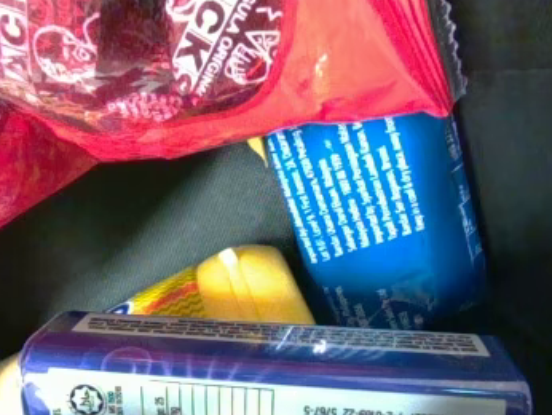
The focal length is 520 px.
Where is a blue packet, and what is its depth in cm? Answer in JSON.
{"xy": [370, 174], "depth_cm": 11.1}
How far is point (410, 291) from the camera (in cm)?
12.3
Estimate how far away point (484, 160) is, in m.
0.119
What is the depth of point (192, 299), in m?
0.110
